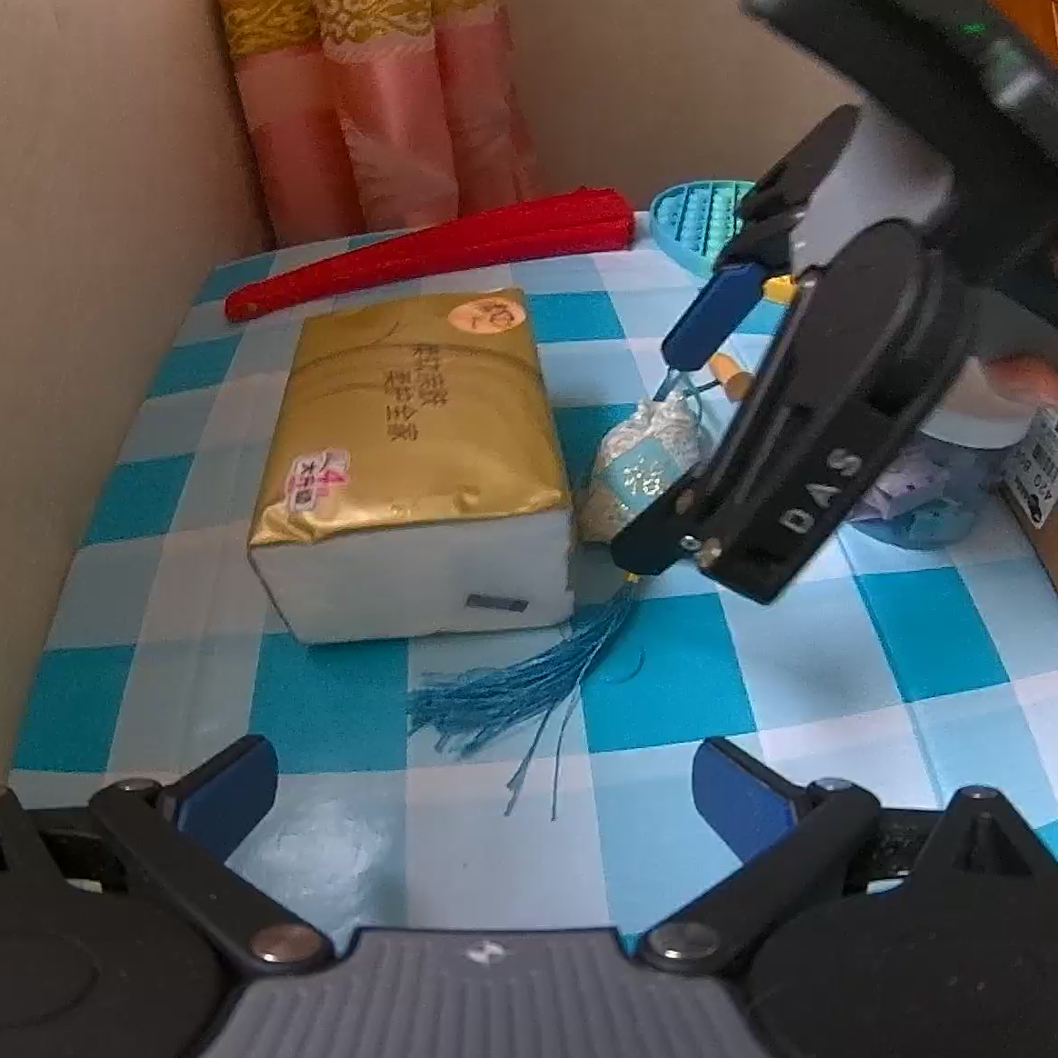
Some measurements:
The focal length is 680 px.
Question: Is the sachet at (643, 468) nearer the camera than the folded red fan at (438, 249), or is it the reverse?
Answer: the sachet

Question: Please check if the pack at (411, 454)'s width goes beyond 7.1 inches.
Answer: No.

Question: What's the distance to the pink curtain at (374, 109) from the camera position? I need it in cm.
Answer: Looks like 43.0 centimeters.

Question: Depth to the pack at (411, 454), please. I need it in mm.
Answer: 202 millimeters.

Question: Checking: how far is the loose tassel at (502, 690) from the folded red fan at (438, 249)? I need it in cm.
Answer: My estimate is 31.0 centimeters.

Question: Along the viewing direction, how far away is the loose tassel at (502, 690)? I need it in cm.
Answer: Close to 21.9 centimeters.

